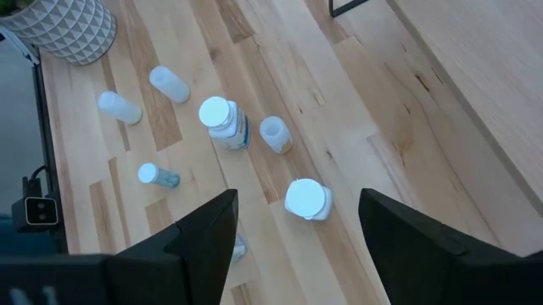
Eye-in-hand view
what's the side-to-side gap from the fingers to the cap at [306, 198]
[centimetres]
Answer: right by 2.0
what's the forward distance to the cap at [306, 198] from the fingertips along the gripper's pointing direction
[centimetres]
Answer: 15.1
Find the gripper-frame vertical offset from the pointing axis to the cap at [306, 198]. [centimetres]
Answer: down by 8.5
